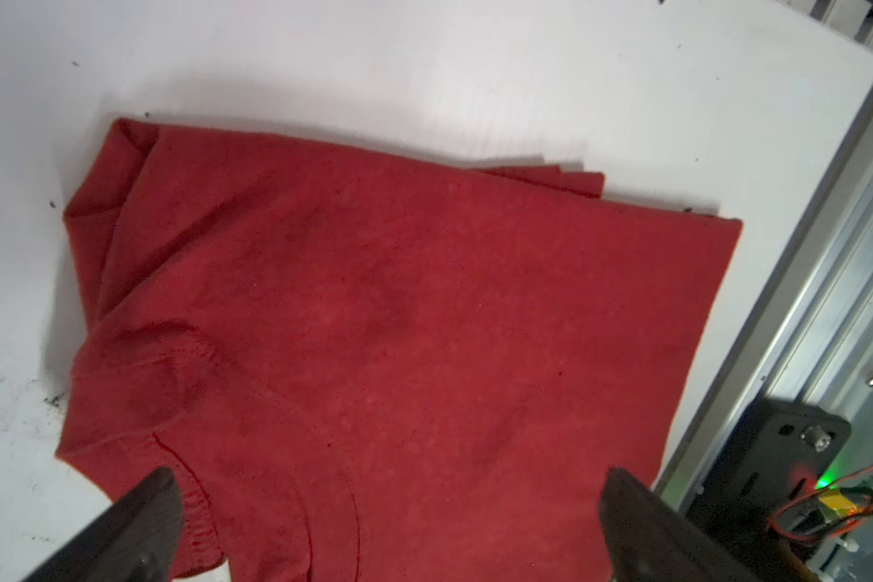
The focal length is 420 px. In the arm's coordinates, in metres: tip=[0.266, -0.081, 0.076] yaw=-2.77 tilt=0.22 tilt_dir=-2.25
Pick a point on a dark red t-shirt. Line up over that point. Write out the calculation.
Dark red t-shirt: at (390, 346)
Spot straight below the gripper: (358, 343)
Gap right in the image ≈ 0.012 m
Gap up in the image ≈ -0.002 m
Image right, in the arm's axes = (cos(yaw), sin(yaw)) = (cos(-2.77), sin(-2.77)) = (-0.932, -0.363)
Image up, in the arm's axes = (-sin(yaw), cos(yaw)) = (0.363, -0.932)
Move = gap right × image right + gap up × image up = 0.012 × (-0.932, -0.363) + (-0.002) × (0.363, -0.932) = (-0.012, -0.002) m
Goal = tip + move = (0.266, -0.081) + (-0.012, -0.002) = (0.254, -0.083) m
Distance to move = √((-0.012)² + (-0.002)²) = 0.012 m
Already lined up (within 0.02 m)? 0.012 < 0.02, so yes
